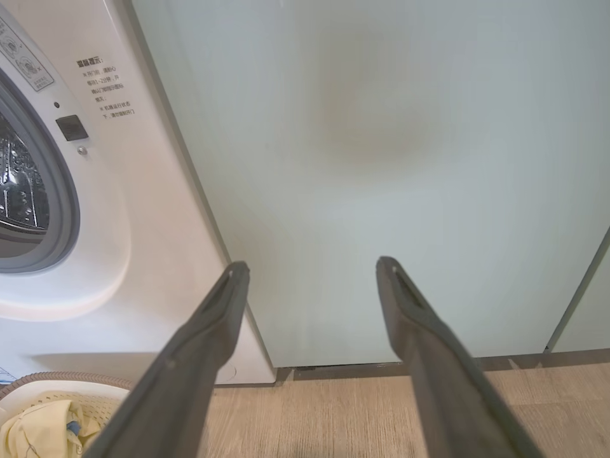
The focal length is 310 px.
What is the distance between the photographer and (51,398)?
0.474m

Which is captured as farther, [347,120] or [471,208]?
[471,208]

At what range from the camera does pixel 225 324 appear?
83 millimetres

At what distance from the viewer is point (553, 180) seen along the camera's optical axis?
27.9cm

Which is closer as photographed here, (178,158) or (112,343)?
(178,158)

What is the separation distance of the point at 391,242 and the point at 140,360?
17.41 inches

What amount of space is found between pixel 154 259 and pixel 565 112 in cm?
42.4

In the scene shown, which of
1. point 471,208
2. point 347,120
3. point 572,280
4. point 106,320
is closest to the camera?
point 347,120

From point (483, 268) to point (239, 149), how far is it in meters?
0.294

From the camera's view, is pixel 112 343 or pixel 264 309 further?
pixel 112 343

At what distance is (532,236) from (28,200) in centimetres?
58.3

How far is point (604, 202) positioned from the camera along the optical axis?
0.290 metres

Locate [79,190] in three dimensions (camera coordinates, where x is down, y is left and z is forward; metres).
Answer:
(-0.041, 0.240, 0.332)

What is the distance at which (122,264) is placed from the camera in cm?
38.0

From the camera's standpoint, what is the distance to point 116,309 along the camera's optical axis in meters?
0.423

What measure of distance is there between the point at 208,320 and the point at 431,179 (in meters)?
0.257

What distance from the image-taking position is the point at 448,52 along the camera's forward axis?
0.223 m

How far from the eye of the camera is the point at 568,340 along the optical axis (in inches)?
16.61

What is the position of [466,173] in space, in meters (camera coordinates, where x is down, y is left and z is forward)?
(-0.050, -0.147, 0.278)

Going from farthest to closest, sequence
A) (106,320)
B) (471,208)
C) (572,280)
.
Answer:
(106,320)
(572,280)
(471,208)

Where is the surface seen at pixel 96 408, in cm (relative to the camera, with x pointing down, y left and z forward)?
(27.7, 32.2, 47.6)

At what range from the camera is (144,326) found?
44.3 cm

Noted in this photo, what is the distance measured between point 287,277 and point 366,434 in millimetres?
301
